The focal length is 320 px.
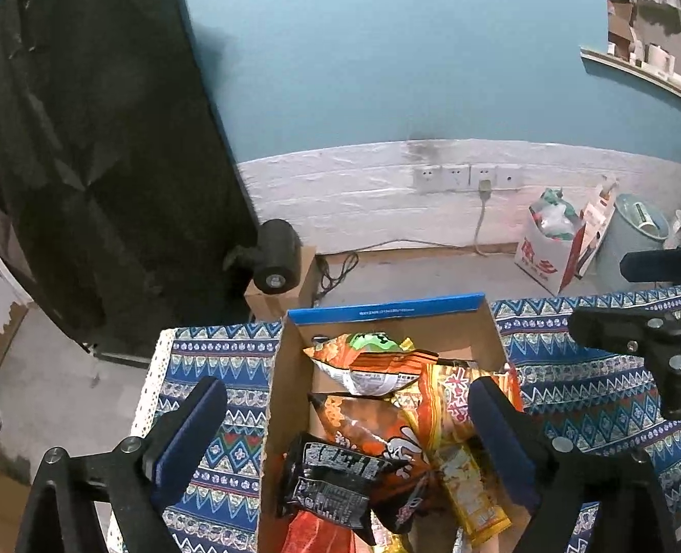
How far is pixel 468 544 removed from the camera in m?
0.205

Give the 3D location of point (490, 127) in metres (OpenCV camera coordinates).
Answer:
(0.409, -0.414, 0.723)

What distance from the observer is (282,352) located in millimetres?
326

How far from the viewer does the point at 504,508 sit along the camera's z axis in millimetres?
216

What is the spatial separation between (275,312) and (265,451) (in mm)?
708

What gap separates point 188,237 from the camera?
653 mm

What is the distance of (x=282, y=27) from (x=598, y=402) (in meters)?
0.958

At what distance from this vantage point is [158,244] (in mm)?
555

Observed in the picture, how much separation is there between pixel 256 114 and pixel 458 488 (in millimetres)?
894

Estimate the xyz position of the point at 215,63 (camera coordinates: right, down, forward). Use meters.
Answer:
(-0.329, -0.563, 0.639)

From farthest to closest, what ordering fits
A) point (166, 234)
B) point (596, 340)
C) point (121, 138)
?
point (166, 234), point (121, 138), point (596, 340)

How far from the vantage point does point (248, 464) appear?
0.338 metres

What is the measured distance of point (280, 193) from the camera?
0.935 m

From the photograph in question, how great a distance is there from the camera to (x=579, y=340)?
10.8 cm

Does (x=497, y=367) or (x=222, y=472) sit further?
(x=222, y=472)

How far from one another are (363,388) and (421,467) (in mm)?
90

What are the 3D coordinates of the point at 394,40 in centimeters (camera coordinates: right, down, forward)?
(12.6, -56.9, 58.8)

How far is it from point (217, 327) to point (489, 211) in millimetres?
854

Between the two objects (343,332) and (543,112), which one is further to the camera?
(543,112)

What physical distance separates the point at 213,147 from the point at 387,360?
2.376 ft

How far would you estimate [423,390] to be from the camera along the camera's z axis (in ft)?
0.843

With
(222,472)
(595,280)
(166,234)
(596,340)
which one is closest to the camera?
(596,340)

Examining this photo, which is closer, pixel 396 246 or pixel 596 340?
pixel 596 340
